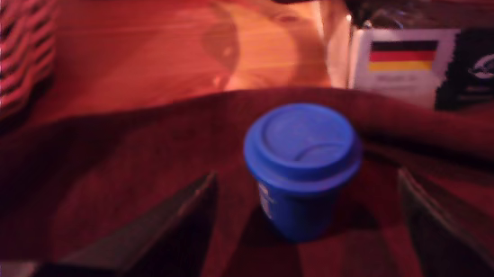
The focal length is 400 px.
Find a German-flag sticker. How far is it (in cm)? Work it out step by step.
Pixel: (389, 55)
Edges: (370, 56), (435, 56)
Size in pixels = 435 - 370 = 65 px
Actual size ≈ 2.6 cm
Distance = focal length · actual size / size in pixels = 400 · 2.6 / 65 = 16.0 cm
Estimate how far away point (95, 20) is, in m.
0.258
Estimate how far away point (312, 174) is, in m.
0.113
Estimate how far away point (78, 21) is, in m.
0.257
